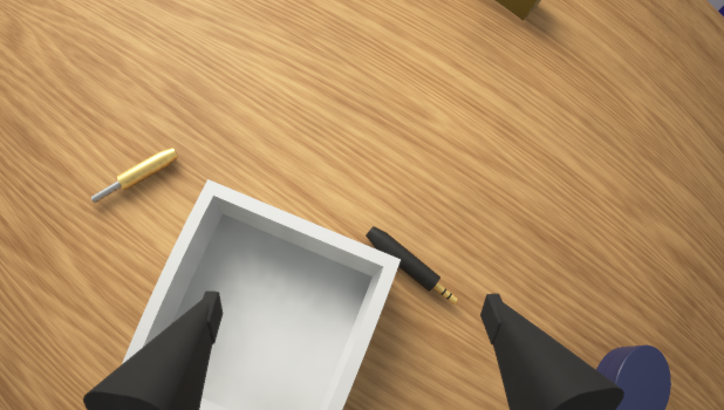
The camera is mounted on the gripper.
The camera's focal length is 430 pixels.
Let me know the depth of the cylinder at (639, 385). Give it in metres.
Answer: The depth is 0.182 metres.
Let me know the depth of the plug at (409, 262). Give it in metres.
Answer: The depth is 0.197 metres.
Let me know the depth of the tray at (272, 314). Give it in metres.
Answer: The depth is 0.185 metres.
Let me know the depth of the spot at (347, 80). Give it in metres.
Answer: The depth is 0.235 metres.
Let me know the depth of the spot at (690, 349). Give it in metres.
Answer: The depth is 0.217 metres.
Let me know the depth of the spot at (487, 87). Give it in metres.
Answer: The depth is 0.250 metres.
